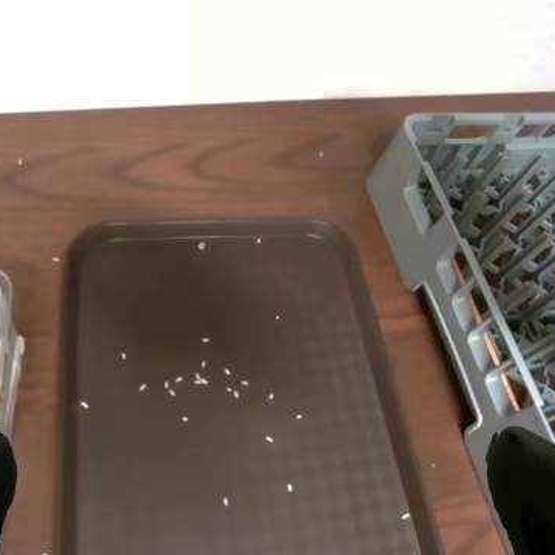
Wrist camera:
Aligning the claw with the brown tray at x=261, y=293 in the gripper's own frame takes 1 centimeter right and 16 centimeters down.
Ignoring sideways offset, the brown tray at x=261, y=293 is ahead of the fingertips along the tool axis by 38 centimeters.
